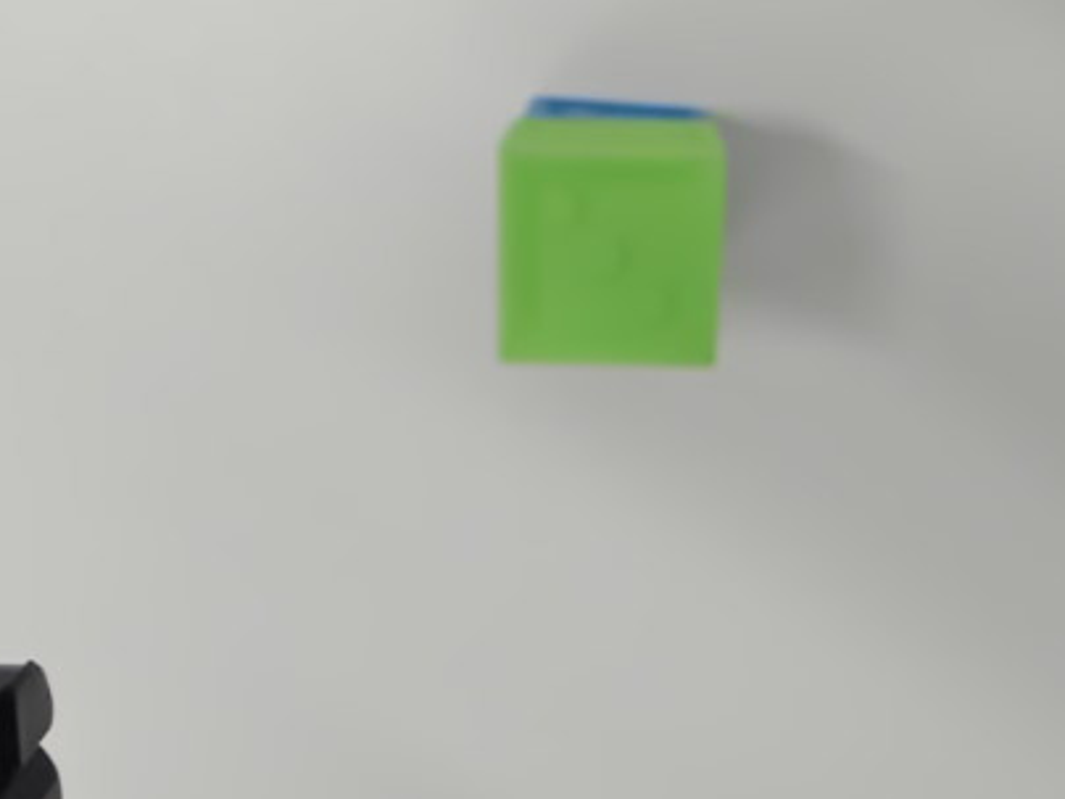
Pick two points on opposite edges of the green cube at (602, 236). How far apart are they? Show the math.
Actual span ≈ 5.2 cm
Endpoints: (502, 236), (720, 236)
Span in the image = 720 - 502 = 218 px
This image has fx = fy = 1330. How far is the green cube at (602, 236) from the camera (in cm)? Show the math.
Distance = focal length * actual span / span in the image = 1330 * 5.2 / 218 = 31.7 cm
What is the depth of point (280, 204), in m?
0.422
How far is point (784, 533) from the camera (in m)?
0.450
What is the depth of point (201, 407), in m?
0.441
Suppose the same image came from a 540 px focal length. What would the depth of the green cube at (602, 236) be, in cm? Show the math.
Distance = focal length * actual span / span in the image = 540 * 5.2 / 218 = 12.9 cm
